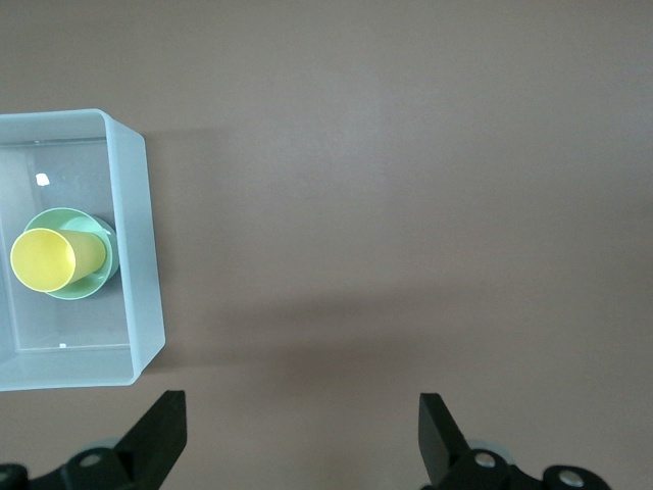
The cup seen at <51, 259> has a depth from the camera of 470 millimeters.
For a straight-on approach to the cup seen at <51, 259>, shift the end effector 324 millimeters to the left and 23 millimeters up.
